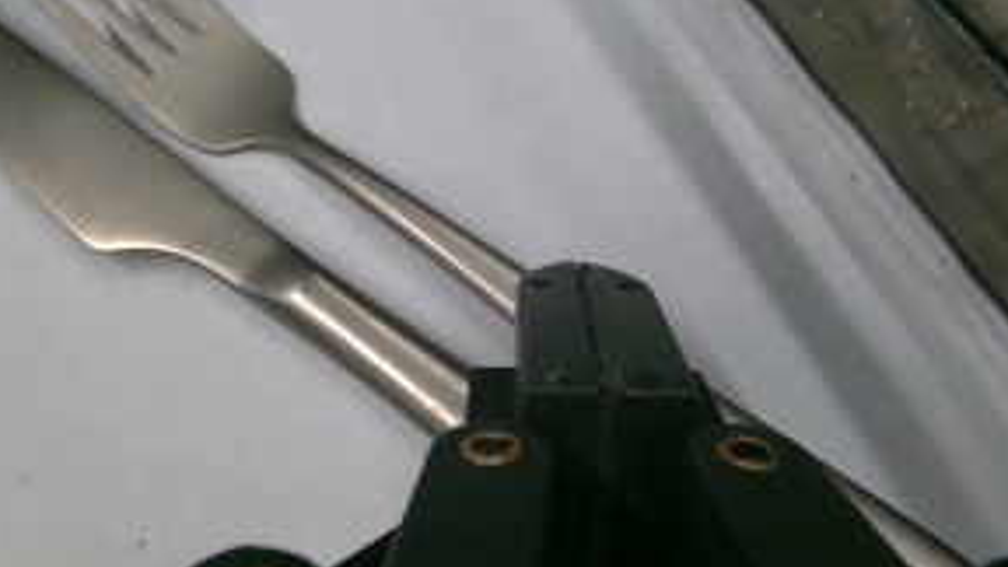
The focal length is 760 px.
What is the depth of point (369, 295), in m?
0.123
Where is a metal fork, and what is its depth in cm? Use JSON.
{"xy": [183, 61], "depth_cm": 14.2}
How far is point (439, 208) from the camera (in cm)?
12.8
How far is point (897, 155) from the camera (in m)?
0.121
